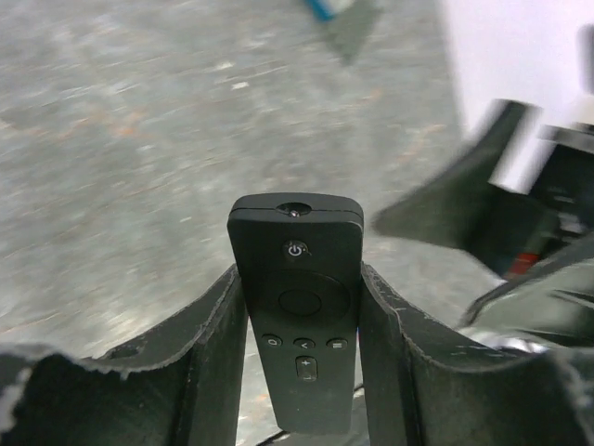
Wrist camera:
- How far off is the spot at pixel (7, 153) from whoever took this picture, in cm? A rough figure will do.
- It's about 28 cm away.
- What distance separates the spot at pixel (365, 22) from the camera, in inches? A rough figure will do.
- It's roughly 22 in from the lens.
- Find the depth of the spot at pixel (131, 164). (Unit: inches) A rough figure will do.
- I'd estimate 13 in.
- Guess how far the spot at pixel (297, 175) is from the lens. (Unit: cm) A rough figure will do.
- I'd say 45 cm.
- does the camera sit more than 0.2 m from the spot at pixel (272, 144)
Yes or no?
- Yes.
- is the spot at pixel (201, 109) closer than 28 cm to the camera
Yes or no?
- No.
